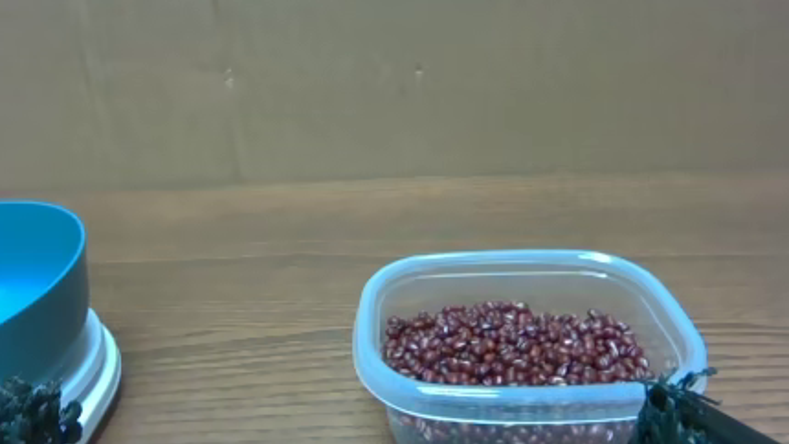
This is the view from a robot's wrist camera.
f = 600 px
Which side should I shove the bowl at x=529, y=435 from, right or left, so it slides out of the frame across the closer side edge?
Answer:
left
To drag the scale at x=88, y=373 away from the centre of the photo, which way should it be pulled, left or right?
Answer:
left
